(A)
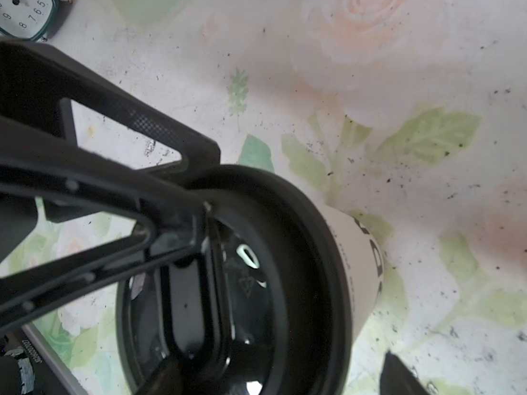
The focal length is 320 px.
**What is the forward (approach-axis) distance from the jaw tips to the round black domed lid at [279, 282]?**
Around 0.2 in

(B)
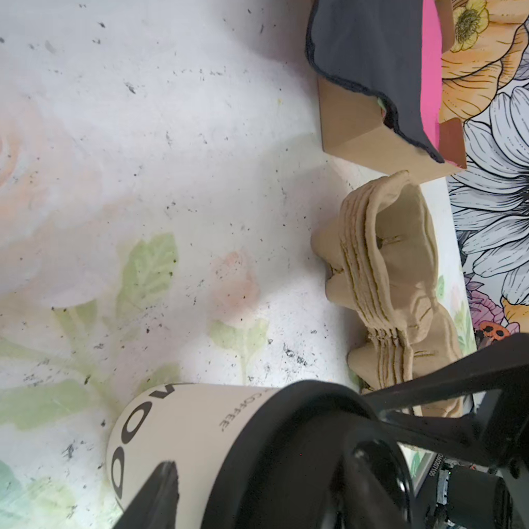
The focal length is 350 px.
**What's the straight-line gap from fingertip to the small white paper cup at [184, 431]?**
Around 1.7 in

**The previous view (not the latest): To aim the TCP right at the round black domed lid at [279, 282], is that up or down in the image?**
Up

